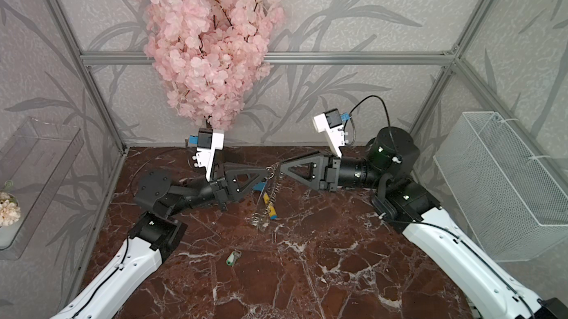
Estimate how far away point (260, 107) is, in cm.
113.9
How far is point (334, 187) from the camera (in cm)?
52.7
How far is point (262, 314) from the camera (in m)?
0.823
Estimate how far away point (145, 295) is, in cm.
86.1
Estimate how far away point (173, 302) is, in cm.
84.6
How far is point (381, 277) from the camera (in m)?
0.893
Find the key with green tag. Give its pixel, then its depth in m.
(234, 255), 0.929 m
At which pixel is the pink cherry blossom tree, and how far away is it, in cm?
(208, 49), 76.3 cm
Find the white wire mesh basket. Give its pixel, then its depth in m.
(498, 208), 0.792 m
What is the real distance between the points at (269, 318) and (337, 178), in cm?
49.7
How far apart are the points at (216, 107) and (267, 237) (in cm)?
45.2
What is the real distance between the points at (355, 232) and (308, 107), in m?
0.488
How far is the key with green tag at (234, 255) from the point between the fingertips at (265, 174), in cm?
44.4
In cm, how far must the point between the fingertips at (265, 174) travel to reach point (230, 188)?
7.2
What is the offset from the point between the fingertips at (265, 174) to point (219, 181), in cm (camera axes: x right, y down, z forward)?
-8.3, 1.2, -5.1
